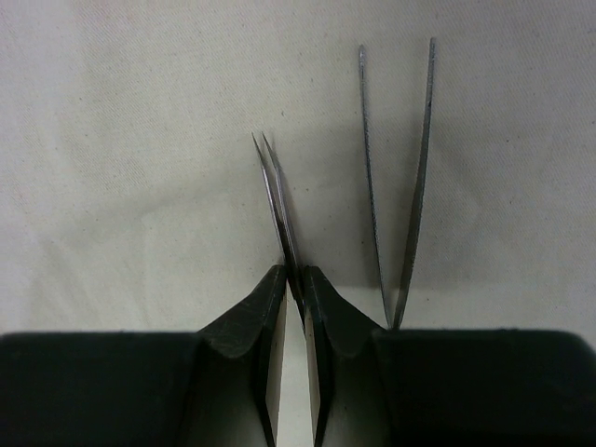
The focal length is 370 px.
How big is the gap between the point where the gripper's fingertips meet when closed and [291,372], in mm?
63

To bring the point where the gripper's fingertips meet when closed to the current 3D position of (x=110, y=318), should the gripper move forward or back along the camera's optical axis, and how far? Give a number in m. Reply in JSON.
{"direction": "forward", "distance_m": 0.027}

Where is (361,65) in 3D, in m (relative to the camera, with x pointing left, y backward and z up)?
(-0.020, -0.111, 0.048)

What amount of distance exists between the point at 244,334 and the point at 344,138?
0.244ft

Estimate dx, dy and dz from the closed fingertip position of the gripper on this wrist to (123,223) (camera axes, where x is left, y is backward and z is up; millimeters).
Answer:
(68, 0, 18)

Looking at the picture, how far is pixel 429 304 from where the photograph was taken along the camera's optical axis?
0.152m

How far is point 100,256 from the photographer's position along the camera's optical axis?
15.9 centimetres

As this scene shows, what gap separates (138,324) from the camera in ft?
0.578

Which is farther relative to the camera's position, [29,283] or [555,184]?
[29,283]

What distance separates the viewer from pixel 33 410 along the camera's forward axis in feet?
0.097

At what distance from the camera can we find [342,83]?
11.6cm

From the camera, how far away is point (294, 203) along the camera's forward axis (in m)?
0.137

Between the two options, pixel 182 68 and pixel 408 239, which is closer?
pixel 182 68

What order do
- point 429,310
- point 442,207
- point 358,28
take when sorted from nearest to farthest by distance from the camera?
point 358,28
point 442,207
point 429,310

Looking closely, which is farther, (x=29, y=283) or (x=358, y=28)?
(x=29, y=283)

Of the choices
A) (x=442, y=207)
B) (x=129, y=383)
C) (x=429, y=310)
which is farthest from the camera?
(x=429, y=310)

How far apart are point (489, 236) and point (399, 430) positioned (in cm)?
12.4

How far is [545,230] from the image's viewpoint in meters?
0.131

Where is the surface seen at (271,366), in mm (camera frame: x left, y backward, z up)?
(6, -93, -37)

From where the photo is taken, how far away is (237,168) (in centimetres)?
13.3

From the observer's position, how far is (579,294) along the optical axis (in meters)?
0.141

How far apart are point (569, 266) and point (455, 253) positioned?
42mm

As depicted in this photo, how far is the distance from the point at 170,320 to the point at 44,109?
102 mm

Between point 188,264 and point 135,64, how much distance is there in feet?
0.258

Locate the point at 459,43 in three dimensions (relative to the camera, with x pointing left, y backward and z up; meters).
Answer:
(-0.048, -0.107, 0.053)

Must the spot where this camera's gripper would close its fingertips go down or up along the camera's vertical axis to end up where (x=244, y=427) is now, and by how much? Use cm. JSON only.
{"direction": "down", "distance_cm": 1.7}

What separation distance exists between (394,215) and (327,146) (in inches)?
1.41
